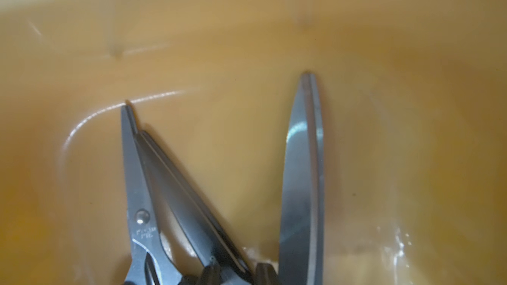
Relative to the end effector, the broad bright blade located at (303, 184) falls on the right.
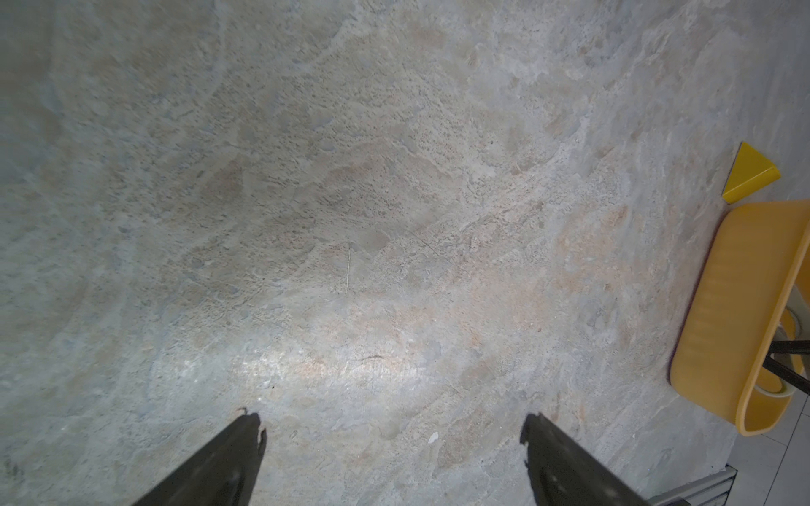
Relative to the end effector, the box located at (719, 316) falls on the right.
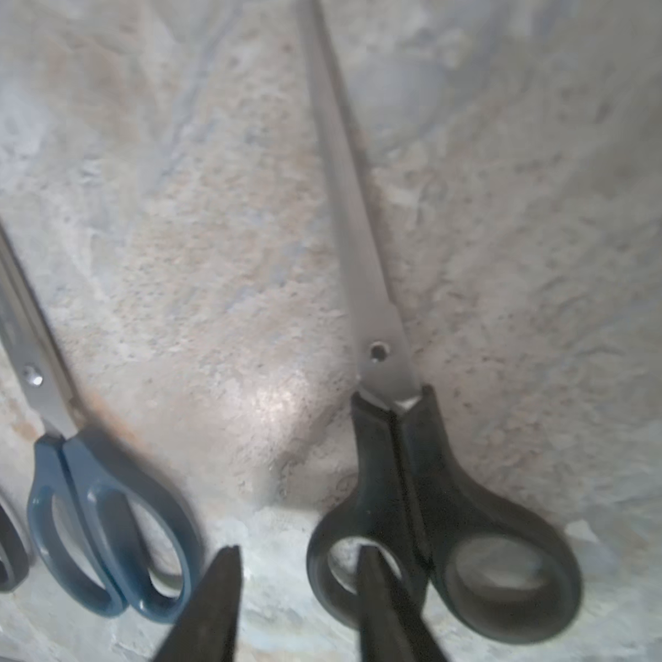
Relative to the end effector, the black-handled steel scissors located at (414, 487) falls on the right.
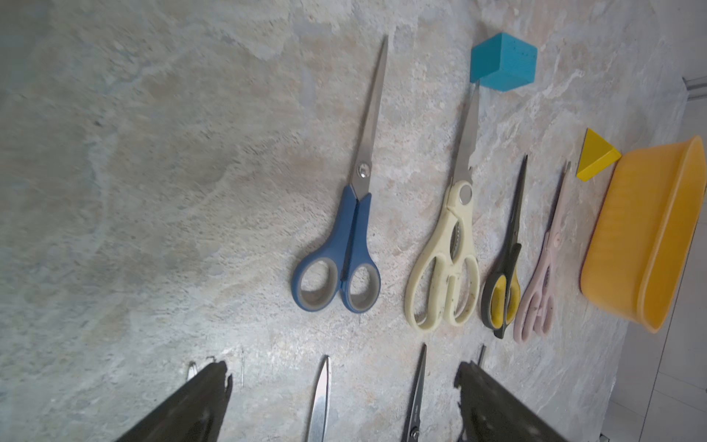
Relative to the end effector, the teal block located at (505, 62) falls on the right.
